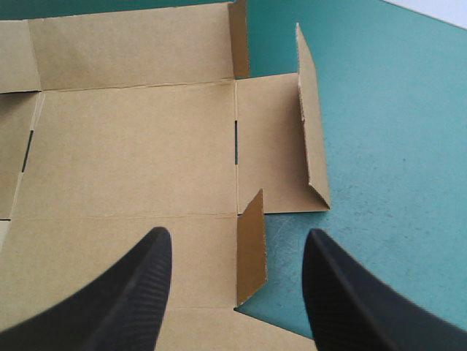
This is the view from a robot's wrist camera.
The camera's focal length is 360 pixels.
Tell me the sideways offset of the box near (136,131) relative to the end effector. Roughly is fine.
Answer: Probably 13 cm to the left.
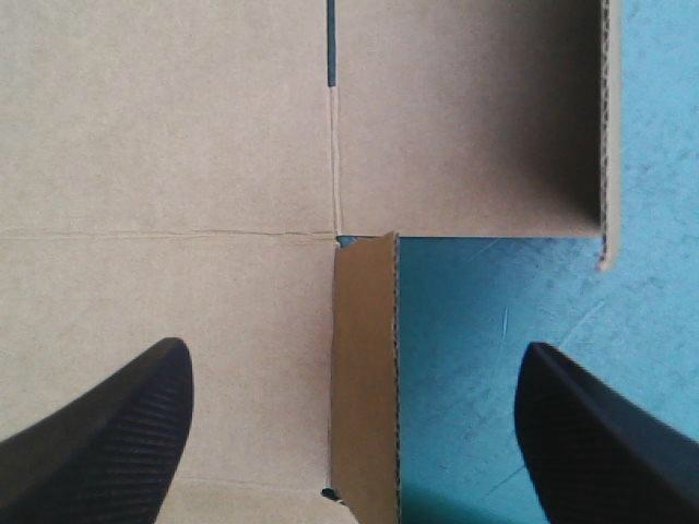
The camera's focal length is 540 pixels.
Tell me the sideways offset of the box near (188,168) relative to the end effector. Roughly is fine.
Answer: Probably 7 cm to the left.
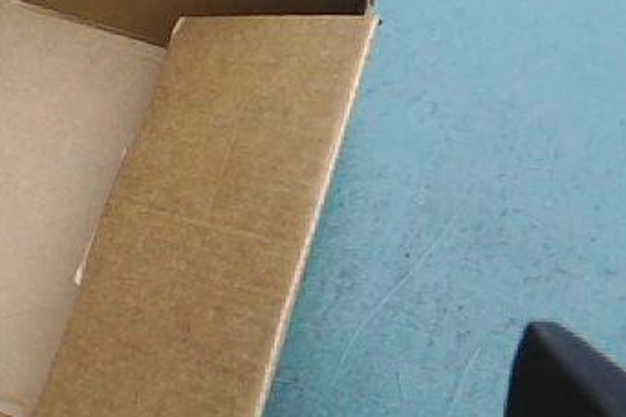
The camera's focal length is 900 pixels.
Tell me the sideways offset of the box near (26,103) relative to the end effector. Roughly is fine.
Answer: Probably 10 cm to the left.
